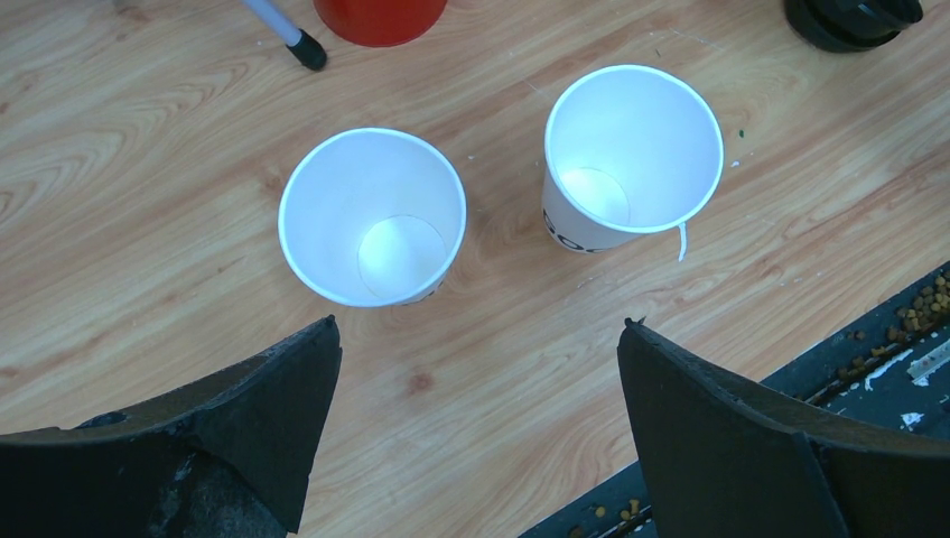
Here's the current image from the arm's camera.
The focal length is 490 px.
Question: Please estimate the fingertips' distance from the white cup at pixel (631, 135).
Answer: 19.5 cm.

